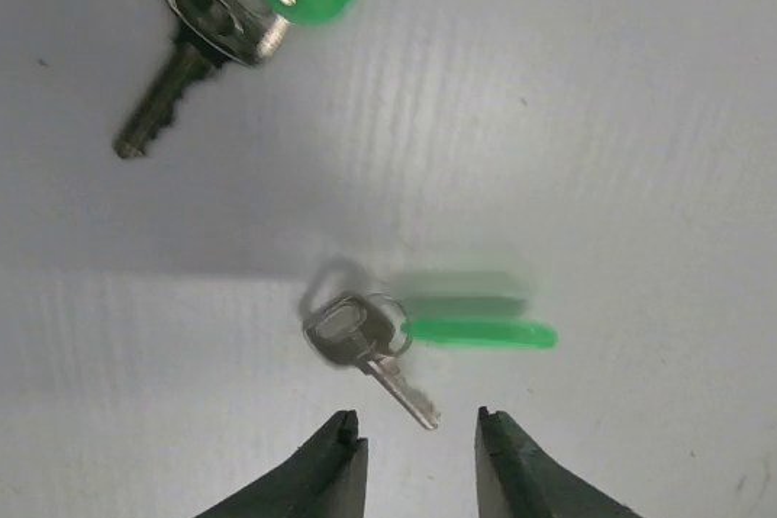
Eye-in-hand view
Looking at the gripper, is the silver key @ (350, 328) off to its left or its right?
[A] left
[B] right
A
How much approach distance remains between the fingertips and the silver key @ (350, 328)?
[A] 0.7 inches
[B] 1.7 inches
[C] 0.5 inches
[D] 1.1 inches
B
